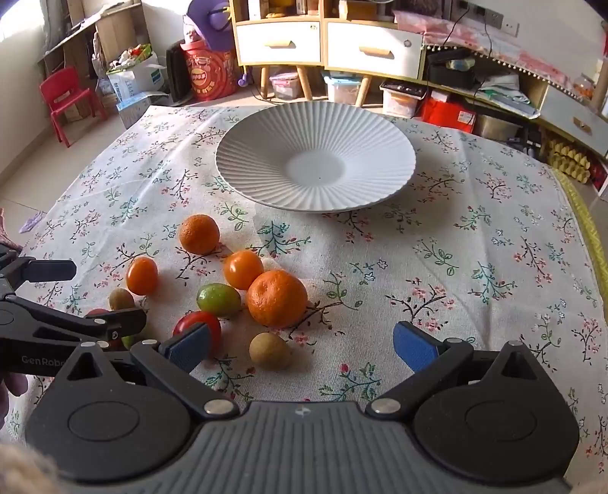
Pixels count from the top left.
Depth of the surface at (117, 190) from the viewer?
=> It's roughly 32.0 cm from the lens.
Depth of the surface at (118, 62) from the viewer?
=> It's roughly 101.9 cm from the lens.
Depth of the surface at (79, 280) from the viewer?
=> It's roughly 24.0 cm from the lens.
